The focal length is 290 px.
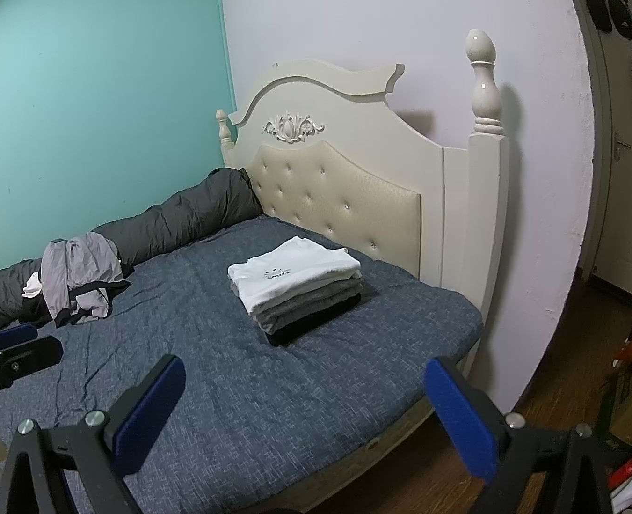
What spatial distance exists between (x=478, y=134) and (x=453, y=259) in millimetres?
290

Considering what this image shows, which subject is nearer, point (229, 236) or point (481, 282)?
point (481, 282)

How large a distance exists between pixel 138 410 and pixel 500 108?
1.927ft

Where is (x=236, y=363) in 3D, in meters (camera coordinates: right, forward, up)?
(-0.159, 0.533, -0.213)

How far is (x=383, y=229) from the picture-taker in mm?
738

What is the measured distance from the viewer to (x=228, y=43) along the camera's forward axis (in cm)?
121.1

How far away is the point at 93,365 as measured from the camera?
54.5cm

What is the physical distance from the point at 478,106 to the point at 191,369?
771mm

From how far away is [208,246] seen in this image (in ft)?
3.730

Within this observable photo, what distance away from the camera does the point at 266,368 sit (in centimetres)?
50.9

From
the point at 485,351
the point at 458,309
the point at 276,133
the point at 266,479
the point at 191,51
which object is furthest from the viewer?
the point at 191,51

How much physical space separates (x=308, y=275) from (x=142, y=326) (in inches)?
21.10

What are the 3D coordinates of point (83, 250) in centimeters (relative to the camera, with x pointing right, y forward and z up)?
(-93.0, 86.8, 4.0)

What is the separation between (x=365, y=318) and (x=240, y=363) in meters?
0.272

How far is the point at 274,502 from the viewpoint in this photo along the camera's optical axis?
12.26 inches

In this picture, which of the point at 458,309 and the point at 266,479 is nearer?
the point at 266,479

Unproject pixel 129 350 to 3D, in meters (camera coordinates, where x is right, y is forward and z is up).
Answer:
(-0.486, 0.602, -0.241)

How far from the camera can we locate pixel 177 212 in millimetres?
1141

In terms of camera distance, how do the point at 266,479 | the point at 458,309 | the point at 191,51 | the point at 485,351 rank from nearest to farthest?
the point at 266,479
the point at 458,309
the point at 485,351
the point at 191,51

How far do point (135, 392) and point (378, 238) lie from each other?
2.411 ft

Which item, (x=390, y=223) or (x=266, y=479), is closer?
(x=266, y=479)

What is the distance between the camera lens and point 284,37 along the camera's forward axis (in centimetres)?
87.5

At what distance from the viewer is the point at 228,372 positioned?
0.514 metres
